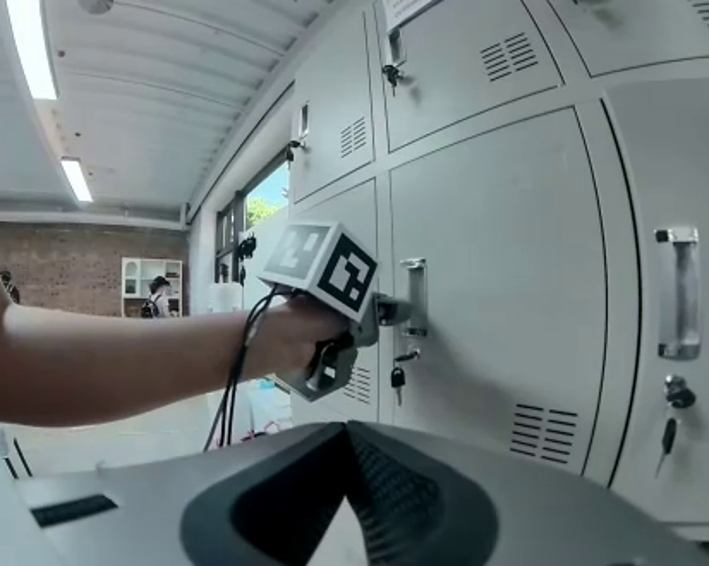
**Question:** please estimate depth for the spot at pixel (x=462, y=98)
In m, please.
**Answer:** I'd say 0.294m.

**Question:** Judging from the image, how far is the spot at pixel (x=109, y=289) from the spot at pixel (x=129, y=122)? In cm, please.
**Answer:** Roughly 260.0cm.

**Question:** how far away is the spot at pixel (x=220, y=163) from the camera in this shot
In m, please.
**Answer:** About 2.553m.

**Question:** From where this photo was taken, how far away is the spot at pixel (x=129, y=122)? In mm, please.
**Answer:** Its depth is about 1739mm.

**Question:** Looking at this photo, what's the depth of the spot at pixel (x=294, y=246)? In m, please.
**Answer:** The depth is 0.217m.

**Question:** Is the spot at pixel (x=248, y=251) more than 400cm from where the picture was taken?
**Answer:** No

